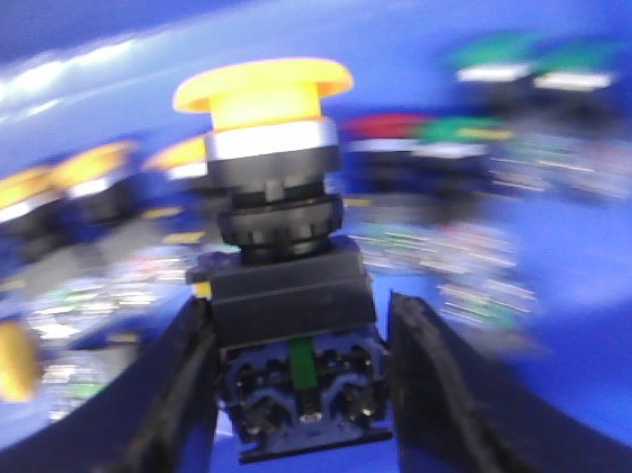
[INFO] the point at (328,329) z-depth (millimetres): 109
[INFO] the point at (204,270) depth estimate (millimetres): 118
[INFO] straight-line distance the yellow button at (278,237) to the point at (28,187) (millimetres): 182
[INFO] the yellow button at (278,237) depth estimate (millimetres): 111
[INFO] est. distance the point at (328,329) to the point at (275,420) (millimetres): 21
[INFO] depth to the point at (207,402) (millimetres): 107
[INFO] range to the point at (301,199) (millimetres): 114
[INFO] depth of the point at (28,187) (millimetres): 245
